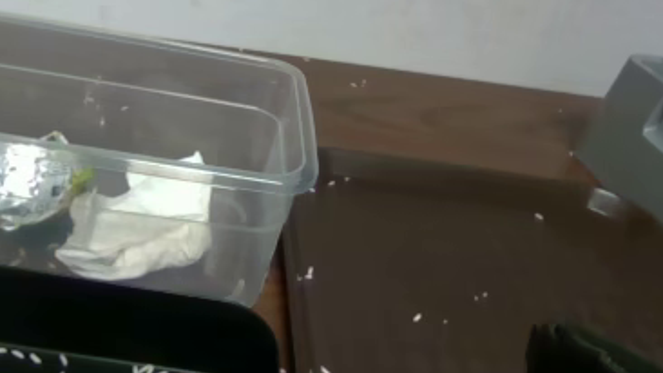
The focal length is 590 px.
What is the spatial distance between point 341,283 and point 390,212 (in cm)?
8.9

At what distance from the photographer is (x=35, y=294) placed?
0.817 ft

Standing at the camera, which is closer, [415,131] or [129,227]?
[129,227]

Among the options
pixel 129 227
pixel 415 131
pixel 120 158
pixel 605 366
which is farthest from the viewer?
pixel 415 131

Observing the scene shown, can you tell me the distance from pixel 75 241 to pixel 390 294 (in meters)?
0.18

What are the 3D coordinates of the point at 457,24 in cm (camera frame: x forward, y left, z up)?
(64.2, -13.3, 17.4)

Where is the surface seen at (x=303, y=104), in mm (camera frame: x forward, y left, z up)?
(319, 16, 45)

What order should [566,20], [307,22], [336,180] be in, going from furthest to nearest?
1. [566,20]
2. [307,22]
3. [336,180]

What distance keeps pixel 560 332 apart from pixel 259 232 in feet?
0.63

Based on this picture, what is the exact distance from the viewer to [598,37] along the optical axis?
2.255 ft

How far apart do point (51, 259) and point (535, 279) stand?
30.0 centimetres

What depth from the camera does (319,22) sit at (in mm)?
608

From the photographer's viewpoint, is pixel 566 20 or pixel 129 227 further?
pixel 566 20

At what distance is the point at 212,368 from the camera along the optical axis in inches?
10.94

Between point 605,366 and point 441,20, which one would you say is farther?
point 441,20

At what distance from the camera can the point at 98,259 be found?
27.8cm

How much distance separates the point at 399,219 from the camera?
16.59 inches

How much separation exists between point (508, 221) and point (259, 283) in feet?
0.73

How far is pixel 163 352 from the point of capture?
0.27 m

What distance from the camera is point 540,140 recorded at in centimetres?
59.5

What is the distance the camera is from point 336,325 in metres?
0.33

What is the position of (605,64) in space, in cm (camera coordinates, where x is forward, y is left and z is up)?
(71.1, -31.1, 14.2)

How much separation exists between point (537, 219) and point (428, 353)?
0.18 meters
